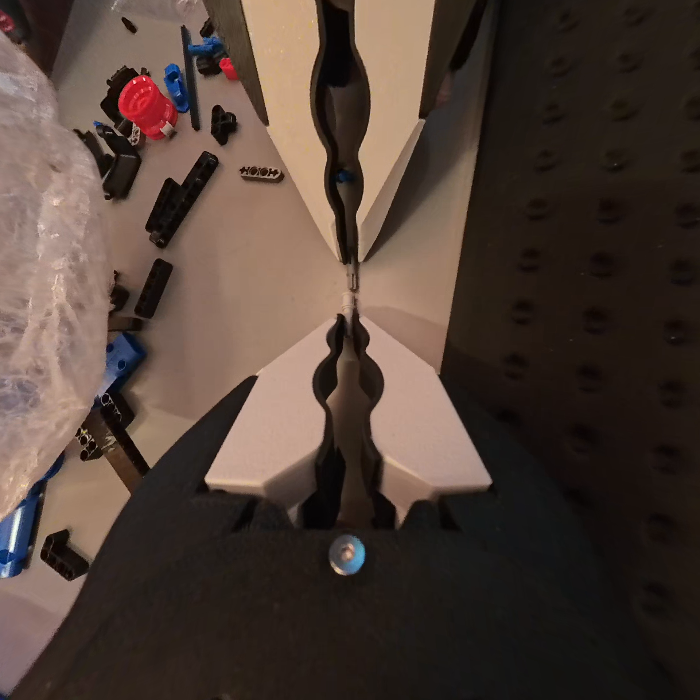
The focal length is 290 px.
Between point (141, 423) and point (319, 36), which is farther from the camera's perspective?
point (141, 423)

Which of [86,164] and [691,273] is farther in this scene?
[86,164]

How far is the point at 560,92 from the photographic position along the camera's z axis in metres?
0.123

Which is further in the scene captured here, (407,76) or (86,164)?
(86,164)

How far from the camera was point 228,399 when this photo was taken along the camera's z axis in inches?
3.38

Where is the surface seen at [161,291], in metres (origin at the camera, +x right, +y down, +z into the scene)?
(-0.123, -0.039, 0.193)

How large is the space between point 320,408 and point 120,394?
0.175 meters

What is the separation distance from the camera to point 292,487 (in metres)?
0.067

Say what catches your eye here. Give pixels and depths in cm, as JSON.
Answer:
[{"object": "small light grey pin", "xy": [346, 303], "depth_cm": 15.0}, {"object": "red wheel hub", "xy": [146, 108], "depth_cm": 19.7}, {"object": "black studded mat", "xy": [568, 265], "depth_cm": 11.3}, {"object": "darker grey pin", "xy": [353, 279], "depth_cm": 15.6}]

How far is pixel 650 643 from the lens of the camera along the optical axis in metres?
0.091

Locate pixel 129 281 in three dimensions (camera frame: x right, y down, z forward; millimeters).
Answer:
(-152, -48, 203)

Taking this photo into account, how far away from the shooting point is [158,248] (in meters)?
0.200

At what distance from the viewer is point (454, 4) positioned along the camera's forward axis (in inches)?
3.47

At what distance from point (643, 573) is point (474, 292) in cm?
10.9

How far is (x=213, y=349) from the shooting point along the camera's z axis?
0.176 metres

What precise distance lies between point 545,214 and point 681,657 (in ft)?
0.496

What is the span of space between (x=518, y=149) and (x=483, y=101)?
52 millimetres

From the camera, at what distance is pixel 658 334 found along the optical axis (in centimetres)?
10.2
